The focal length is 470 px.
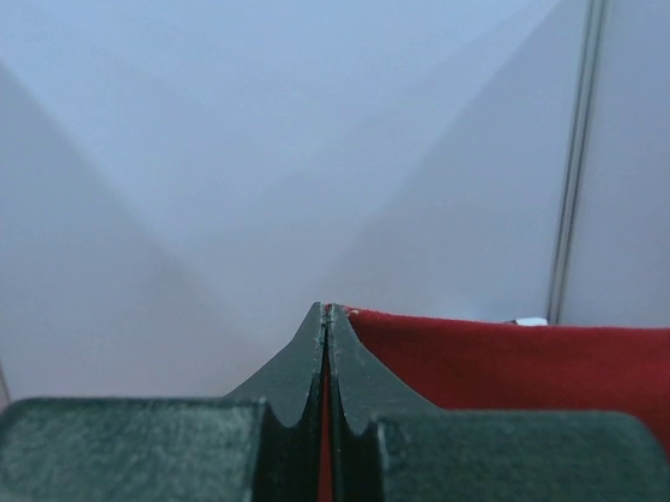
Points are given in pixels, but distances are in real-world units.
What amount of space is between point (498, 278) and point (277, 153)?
60.2 cm

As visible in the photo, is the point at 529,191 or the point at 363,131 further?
the point at 529,191

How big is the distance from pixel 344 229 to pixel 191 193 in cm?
29.9

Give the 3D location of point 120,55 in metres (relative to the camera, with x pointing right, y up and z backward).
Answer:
(-0.328, 0.299, -0.707)

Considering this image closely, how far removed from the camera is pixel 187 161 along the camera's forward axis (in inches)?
30.97

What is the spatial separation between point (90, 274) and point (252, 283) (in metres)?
0.280

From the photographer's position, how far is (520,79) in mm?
967

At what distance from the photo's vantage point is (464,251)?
1.044 metres

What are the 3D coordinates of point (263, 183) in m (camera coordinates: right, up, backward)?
(-0.130, 0.121, -0.843)

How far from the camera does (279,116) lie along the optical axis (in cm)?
81.9

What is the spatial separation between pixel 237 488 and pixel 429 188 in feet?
3.177

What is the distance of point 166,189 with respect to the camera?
788 millimetres

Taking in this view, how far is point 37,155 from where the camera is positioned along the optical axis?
0.707 metres

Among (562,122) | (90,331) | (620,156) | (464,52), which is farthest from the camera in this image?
(562,122)

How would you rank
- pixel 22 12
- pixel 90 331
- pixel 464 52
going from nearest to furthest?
pixel 22 12 < pixel 90 331 < pixel 464 52

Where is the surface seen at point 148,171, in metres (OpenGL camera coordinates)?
(-0.310, 0.131, -0.770)

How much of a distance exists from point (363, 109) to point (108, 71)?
43.1 centimetres

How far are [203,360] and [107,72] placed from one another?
1.742 feet

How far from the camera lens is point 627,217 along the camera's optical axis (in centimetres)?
97.1

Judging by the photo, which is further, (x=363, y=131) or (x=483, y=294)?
(x=483, y=294)

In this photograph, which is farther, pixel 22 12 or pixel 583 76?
pixel 583 76

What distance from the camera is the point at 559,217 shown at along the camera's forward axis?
43.71 inches

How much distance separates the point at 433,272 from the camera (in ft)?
3.384
